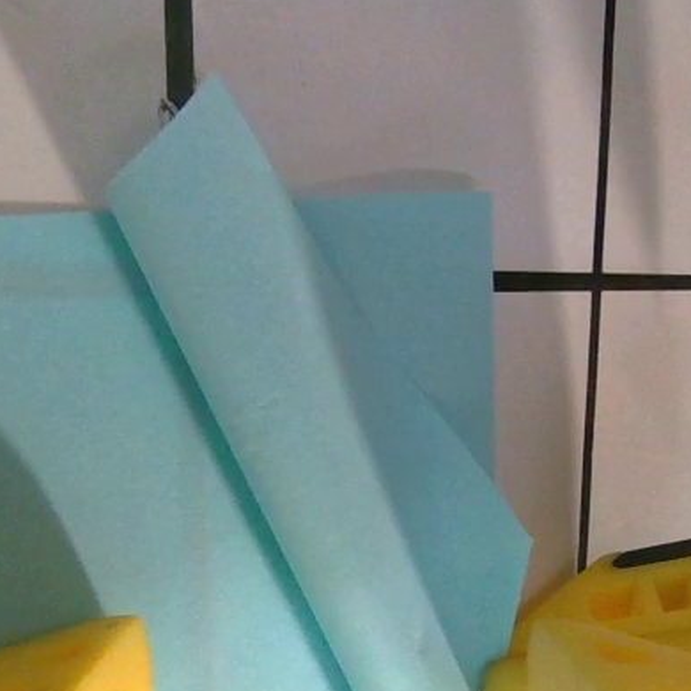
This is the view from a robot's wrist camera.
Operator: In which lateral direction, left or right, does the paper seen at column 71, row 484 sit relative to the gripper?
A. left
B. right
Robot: A.
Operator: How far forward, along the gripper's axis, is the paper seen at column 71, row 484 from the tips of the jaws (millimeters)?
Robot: 6 millimeters
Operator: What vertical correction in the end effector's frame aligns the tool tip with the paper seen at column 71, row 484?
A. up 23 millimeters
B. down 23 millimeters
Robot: A.
